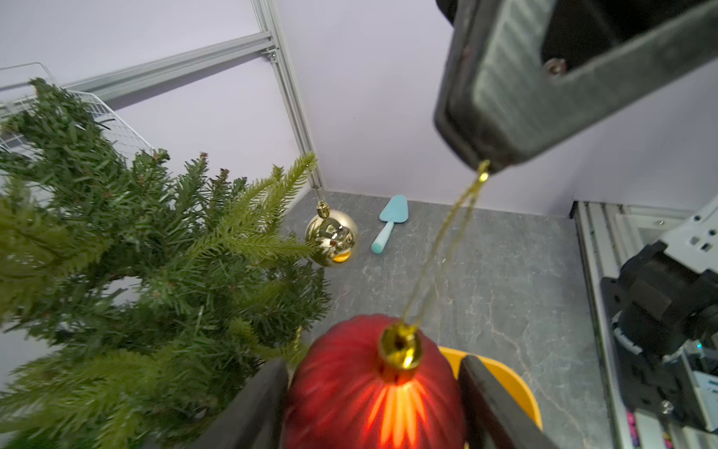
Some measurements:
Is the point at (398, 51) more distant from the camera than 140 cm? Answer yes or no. No
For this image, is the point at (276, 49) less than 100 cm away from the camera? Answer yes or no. Yes
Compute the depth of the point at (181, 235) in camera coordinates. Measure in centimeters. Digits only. 24.6
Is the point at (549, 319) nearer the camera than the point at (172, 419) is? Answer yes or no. No
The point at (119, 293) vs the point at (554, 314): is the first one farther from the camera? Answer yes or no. No
